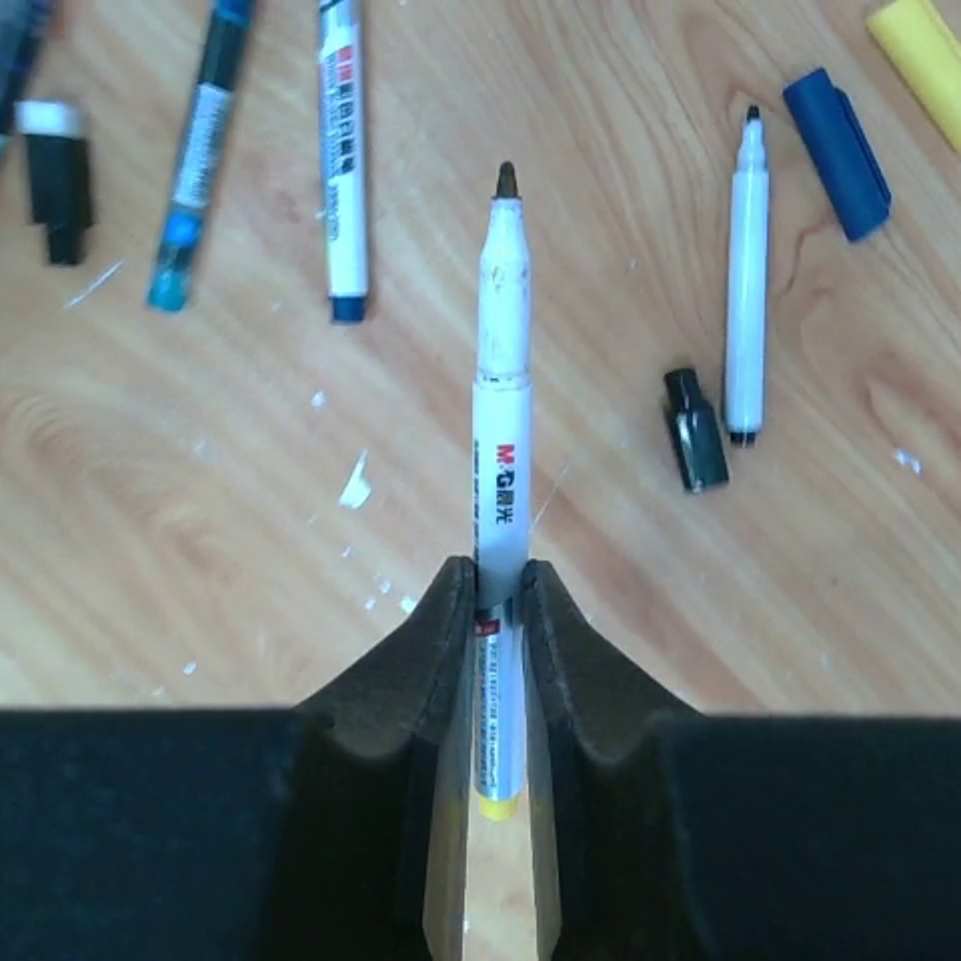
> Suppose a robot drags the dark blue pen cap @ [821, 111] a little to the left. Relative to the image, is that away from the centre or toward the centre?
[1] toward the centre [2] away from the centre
[1]
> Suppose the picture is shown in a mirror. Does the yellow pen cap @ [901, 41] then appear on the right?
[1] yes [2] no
[2]
